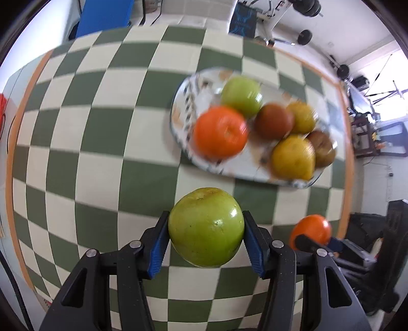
- the green-and-cream checked tabletop at 89,152 camera distance (centimetres): 18.8
- the plate at 182,101 camera distance (centimetres): 19.5
- the green apple at 205,226 depth value (centimetres): 8.5
- the spot at 281,109 depth estimate (centimetres): 18.8
- the spot at 211,234 distance to camera (centimetres): 8.4
- the spot at 288,140 distance from viewpoint (centimetres): 19.7
- the spot at 194,283 depth estimate (centimetres): 21.1
- estimated depth of the spot at 130,85 (centimetres): 20.1
